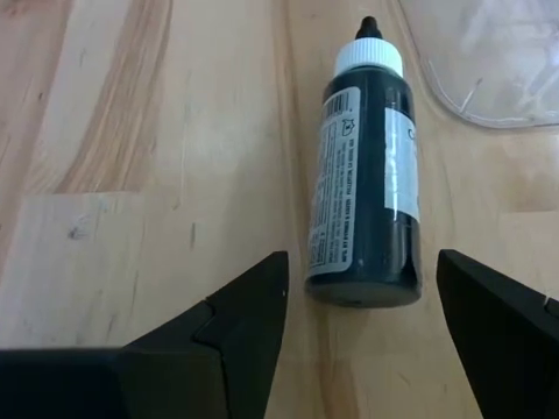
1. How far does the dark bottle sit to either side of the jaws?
Left 0.3 cm
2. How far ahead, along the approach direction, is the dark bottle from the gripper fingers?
0.6 cm
